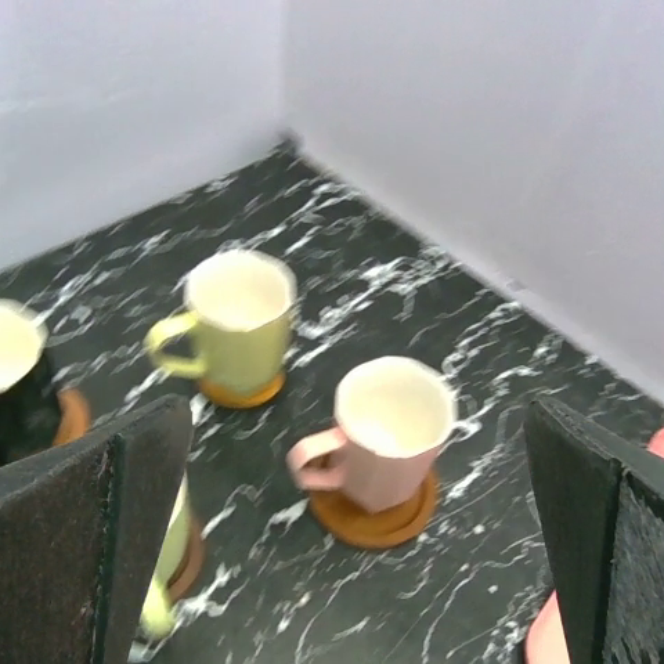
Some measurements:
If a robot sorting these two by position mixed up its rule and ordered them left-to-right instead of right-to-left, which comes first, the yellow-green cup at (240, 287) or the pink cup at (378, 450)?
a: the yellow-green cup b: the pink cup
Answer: a
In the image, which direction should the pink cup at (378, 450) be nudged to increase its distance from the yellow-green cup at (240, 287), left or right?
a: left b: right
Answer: b
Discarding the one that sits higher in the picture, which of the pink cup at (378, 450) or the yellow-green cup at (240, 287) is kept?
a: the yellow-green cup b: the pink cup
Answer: b
